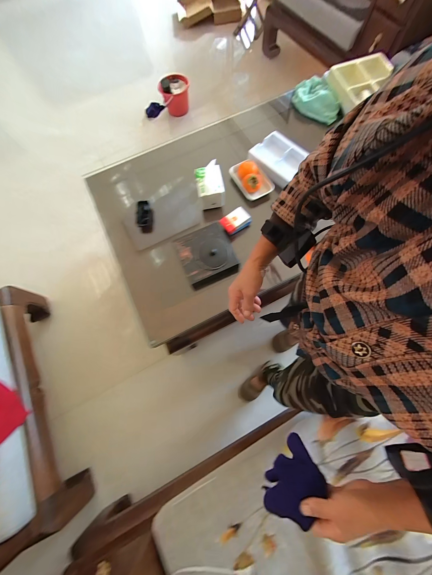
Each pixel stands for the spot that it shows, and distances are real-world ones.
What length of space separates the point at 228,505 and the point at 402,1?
7.849 ft

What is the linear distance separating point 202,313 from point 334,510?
1.791ft

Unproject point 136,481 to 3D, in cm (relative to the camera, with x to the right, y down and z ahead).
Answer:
(-37.4, 92.0, 108.0)

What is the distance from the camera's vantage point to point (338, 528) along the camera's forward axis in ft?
1.059

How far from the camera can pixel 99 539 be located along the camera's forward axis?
774 millimetres

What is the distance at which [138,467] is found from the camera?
1109 mm

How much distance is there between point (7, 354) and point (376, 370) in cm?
124.9

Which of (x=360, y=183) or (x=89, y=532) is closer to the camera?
(x=360, y=183)

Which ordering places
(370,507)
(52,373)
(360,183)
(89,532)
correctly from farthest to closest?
1. (52,373)
2. (89,532)
3. (370,507)
4. (360,183)

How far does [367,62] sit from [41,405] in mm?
2092

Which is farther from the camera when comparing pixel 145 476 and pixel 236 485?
pixel 145 476

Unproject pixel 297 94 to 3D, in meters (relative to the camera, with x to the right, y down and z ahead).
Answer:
(0.368, -0.880, 1.037)

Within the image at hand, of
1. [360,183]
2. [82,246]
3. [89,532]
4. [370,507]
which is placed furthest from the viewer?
[82,246]

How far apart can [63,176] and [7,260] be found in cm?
76.4

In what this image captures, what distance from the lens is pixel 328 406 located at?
0.585 m

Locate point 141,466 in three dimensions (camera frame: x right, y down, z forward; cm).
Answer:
(-36.2, 87.3, 111.1)

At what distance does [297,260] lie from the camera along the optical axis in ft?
1.367

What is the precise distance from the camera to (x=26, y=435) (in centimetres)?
84.3

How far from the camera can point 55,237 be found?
1.552 metres

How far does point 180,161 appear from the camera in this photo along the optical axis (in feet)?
3.463

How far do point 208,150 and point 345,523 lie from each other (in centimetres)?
119.1

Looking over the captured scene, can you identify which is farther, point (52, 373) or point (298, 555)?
point (52, 373)

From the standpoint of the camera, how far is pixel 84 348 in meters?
1.364
